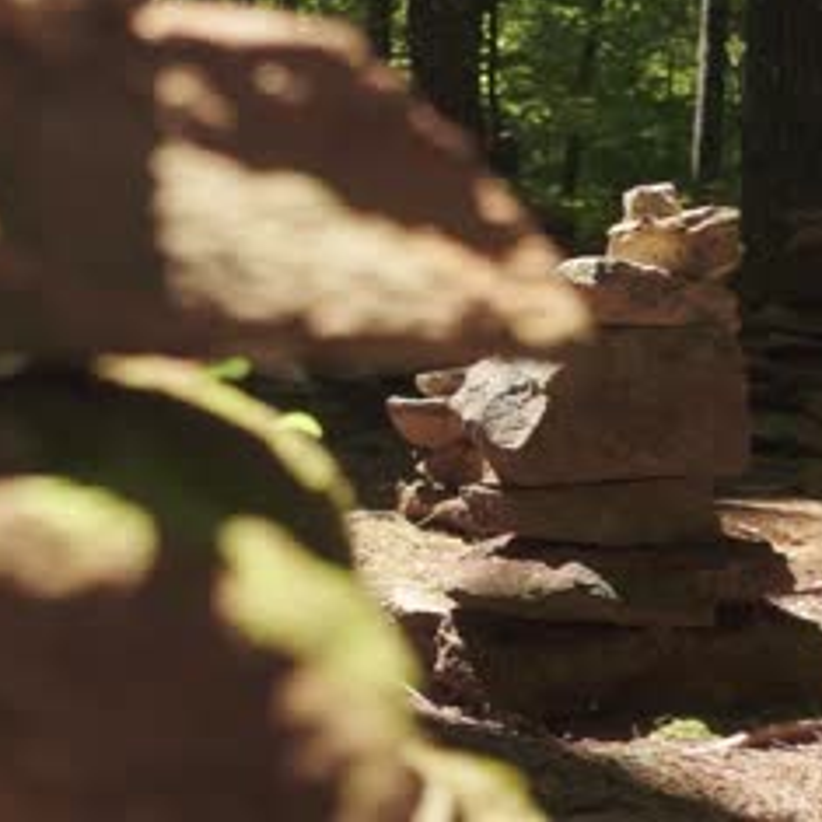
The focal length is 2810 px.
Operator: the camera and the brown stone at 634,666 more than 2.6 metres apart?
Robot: Yep
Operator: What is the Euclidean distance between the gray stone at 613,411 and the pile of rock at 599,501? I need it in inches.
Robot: About 5.2 inches
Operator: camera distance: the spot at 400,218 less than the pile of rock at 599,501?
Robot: Yep
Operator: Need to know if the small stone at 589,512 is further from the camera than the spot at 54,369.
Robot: Yep
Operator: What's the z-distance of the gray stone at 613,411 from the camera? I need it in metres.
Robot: About 3.943 metres
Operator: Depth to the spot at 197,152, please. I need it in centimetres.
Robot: About 205.4 centimetres
